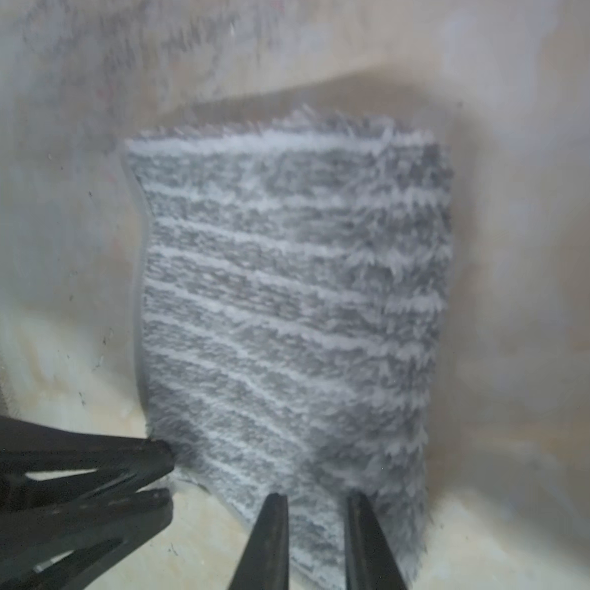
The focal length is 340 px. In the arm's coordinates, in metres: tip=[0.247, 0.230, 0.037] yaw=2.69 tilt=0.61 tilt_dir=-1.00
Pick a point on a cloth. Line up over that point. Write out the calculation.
Cloth: at (295, 302)
Where the gripper would land: (344, 474)
Error right in the picture ≈ -0.014 m
Error up in the picture ≈ 0.050 m
Picture right, in the arm's axes = (cos(yaw), sin(yaw)) = (cos(2.69), sin(2.69)) = (-0.900, 0.436)
Picture up, in the arm's axes = (-sin(yaw), cos(yaw)) = (-0.436, -0.900)
Move = error right · picture right + error up · picture up = -0.014 · (-0.900, 0.436) + 0.050 · (-0.436, -0.900) = (-0.009, -0.051) m
New position = tip + move = (0.247, 0.230) + (-0.009, -0.051) = (0.238, 0.179) m
Length of the move = √((-0.009)² + (-0.051)²) = 0.052 m
Already lined up (within 0.02 m)? 0.052 ≥ 0.02, so no
